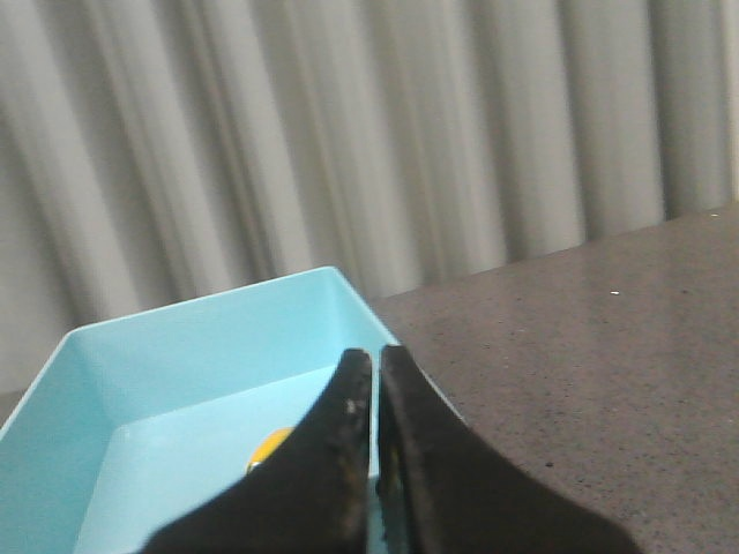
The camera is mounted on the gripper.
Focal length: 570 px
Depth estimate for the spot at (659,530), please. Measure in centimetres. Estimated at 32.3 centimetres.
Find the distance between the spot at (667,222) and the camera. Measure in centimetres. About 85.6 centimetres from the camera.
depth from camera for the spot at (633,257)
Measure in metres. 0.753 metres.
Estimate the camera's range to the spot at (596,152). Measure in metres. Around 0.780 metres.
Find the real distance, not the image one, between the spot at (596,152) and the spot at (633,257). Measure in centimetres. My estimate is 15.0 centimetres.
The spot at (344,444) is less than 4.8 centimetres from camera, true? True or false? false
